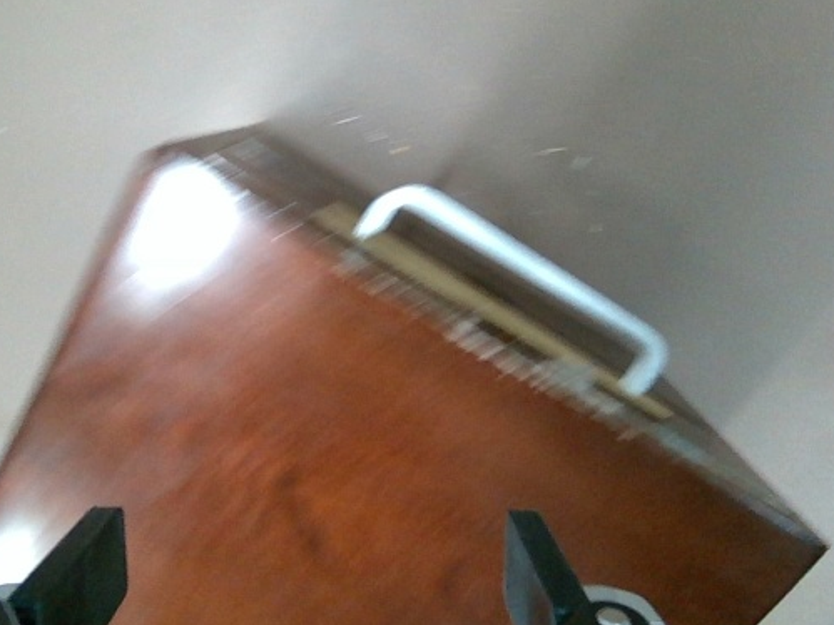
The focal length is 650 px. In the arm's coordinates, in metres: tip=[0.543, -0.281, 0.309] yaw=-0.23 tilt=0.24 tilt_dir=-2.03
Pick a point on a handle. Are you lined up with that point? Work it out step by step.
Handle: at (430, 204)
Where the gripper would land: (345, 356)
Offset right in the picture: about 0.040 m
Offset up in the picture: about 0.045 m
Picture right, in the arm's axes = (cos(yaw), sin(yaw)) = (cos(-0.23), sin(-0.23)) = (0.974, -0.228)
Picture up, in the arm's axes = (-sin(yaw), cos(yaw)) = (0.228, 0.974)
Move = offset right * picture right + offset up * picture up = 0.040 * (0.974, -0.228) + 0.045 * (0.228, 0.974) = (0.049, 0.035) m
New position = tip + move = (0.543, -0.281) + (0.049, 0.035) = (0.592, -0.246) m
Distance to move = sqrt(0.049^2 + 0.035^2) = 0.060 m
Lined up (within 0.02 m)? 0.060 >= 0.02, so no
